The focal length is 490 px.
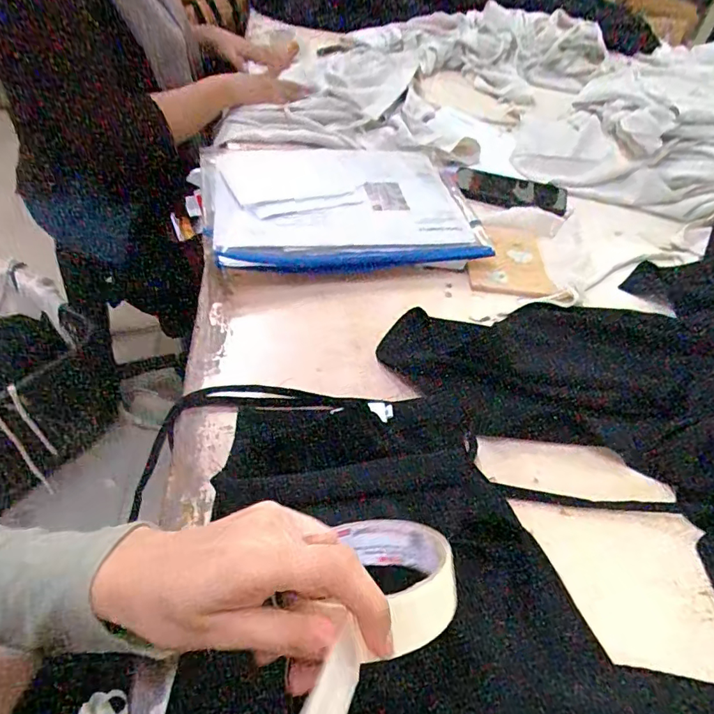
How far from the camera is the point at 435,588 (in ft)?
0.705

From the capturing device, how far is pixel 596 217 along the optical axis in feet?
2.157

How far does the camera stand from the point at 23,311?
1.079 m

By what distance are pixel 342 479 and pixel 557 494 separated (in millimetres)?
176

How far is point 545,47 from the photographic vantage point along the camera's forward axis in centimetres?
96.5

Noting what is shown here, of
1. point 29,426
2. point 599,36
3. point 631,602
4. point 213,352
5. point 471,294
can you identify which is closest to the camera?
point 631,602

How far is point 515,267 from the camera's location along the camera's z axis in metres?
0.581

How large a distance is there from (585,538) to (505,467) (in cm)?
7.6

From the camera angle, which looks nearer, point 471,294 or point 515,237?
point 471,294

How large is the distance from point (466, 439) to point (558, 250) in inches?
12.88

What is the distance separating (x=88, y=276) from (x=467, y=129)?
838 mm

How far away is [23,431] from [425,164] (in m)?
0.863

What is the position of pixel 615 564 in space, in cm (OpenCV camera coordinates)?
(19.0, 15.2, 36.1)

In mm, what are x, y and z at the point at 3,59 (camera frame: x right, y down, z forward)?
(-541, -455, 753)

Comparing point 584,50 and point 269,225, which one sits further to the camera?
point 584,50

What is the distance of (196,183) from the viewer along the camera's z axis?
717 mm

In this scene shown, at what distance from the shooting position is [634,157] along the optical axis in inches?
28.17

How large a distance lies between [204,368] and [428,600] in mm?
313

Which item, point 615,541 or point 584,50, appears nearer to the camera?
point 615,541

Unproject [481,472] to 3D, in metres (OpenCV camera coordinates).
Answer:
(0.098, 0.092, 0.389)

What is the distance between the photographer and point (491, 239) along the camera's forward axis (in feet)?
1.982

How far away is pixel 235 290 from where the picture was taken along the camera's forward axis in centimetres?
51.3

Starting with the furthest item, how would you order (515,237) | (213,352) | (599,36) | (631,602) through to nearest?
(599,36) → (515,237) → (213,352) → (631,602)
